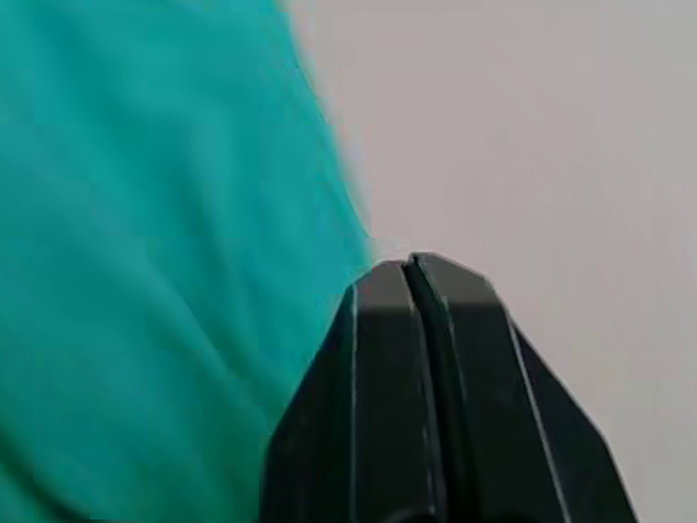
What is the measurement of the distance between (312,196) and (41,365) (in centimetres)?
6.3

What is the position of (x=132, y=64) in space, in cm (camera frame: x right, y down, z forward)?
(-5.1, -4.6, 16.0)

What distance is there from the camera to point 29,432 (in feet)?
0.333

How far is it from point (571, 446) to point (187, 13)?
0.152 m

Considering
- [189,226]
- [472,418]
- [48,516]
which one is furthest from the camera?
[189,226]

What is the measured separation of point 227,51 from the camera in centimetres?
16.9

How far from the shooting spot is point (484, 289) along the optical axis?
0.078m

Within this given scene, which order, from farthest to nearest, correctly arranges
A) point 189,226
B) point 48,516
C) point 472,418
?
1. point 189,226
2. point 48,516
3. point 472,418

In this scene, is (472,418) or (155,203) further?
(155,203)

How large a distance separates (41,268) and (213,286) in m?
0.029

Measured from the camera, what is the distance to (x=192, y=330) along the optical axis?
118 mm

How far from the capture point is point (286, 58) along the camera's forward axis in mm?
176

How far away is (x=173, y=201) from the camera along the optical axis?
0.138m

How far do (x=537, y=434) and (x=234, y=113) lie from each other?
0.372 feet

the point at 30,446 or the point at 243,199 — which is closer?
the point at 30,446

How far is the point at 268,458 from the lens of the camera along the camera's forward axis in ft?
0.210

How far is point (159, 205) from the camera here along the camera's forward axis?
0.448 ft

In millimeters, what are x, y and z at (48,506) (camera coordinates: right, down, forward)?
(-41, 33, 98)

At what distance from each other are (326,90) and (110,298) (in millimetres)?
91

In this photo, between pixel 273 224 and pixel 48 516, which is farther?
pixel 273 224

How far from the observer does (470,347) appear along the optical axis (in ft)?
0.227

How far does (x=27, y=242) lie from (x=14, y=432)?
0.118ft

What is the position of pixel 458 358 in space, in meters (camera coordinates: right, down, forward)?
(0.011, 0.009, 0.068)
